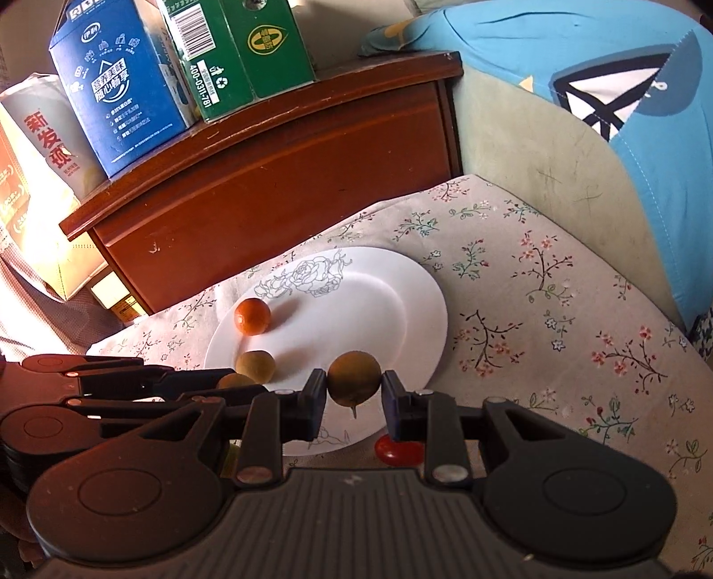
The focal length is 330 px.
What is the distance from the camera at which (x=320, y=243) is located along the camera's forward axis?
35.9 cm

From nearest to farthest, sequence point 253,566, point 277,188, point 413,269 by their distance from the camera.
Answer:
1. point 253,566
2. point 413,269
3. point 277,188

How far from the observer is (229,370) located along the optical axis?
200mm

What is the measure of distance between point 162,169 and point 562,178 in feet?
1.227

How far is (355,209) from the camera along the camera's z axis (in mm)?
385

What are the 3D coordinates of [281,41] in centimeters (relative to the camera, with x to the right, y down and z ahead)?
(-6.3, -23.2, 22.7)

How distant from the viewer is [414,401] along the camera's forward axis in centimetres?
10.1

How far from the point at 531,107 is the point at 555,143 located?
0.040m

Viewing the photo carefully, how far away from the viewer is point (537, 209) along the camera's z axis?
0.288 metres

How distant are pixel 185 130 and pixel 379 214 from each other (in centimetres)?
27.3

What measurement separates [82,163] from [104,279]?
0.201m

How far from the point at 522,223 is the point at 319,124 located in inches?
8.83

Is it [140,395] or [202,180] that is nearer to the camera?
[140,395]

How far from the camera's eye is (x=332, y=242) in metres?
0.354

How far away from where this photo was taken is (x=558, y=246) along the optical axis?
0.241 metres

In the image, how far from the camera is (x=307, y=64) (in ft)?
0.811

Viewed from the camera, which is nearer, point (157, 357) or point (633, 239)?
point (633, 239)

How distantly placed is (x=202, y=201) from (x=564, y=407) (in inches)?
14.66

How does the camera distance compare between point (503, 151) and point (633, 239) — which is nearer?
point (633, 239)

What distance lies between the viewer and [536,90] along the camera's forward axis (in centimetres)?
20.1

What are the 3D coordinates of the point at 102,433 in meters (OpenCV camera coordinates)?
(-0.094, 0.051, 0.092)

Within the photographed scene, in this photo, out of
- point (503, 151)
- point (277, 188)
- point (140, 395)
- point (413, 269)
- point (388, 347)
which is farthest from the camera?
point (277, 188)

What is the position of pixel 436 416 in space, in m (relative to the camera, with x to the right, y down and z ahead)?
(0.022, 0.031, 0.082)
